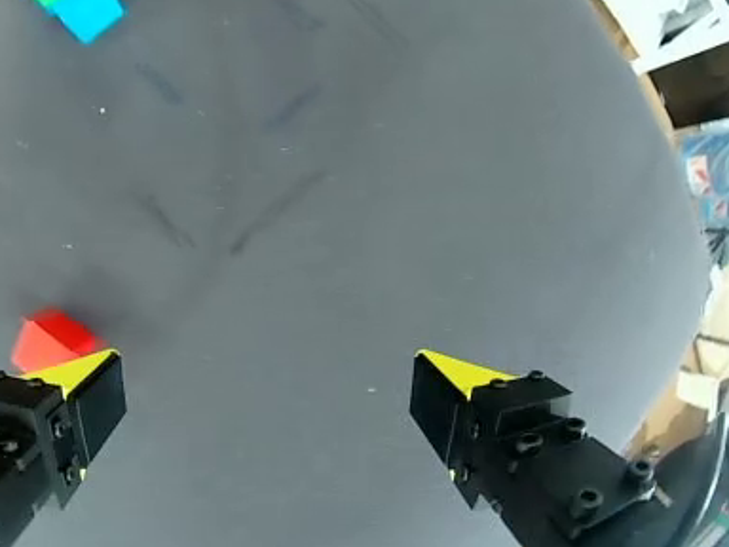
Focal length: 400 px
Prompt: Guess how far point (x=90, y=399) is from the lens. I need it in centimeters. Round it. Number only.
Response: 8

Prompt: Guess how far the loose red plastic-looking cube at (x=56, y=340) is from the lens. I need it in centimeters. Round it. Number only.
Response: 14

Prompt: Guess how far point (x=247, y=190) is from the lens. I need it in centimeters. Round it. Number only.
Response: 19

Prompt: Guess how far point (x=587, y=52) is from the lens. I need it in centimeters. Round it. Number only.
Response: 23

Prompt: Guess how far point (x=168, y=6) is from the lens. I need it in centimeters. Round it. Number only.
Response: 16

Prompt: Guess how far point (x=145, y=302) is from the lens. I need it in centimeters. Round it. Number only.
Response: 18

